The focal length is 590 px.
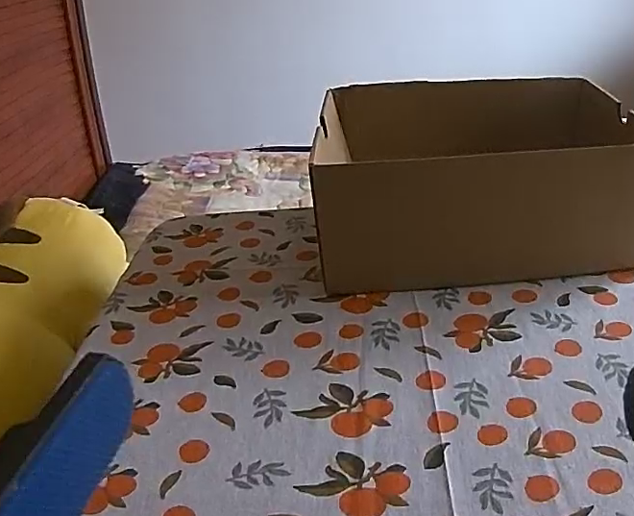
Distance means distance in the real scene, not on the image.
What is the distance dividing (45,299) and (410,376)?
1.622 feet

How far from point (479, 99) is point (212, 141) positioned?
1.838 m

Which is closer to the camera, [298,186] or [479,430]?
[479,430]

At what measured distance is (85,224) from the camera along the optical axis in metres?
0.754

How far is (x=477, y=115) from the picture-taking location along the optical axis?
64.6 cm

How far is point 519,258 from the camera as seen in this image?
1.586 ft

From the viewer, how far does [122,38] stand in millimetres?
2146

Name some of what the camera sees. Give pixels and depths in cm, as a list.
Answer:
- orange-print cloth (434, 419): 36.9 cm
- open brown cardboard box (487, 184): 44.8 cm

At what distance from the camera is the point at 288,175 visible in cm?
142.3

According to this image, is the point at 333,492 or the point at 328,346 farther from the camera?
the point at 328,346

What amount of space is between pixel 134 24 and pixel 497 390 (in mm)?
2168

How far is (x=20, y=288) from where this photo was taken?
0.679 m

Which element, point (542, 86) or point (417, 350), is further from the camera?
point (542, 86)

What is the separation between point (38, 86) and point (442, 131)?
845 millimetres

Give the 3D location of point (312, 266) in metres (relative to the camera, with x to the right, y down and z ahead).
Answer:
(-0.004, 0.008, 0.559)

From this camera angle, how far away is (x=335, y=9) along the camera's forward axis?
2058 mm

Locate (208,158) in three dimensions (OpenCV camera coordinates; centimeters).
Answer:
(-28.6, -25.7, 151.8)

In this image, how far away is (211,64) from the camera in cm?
218.7
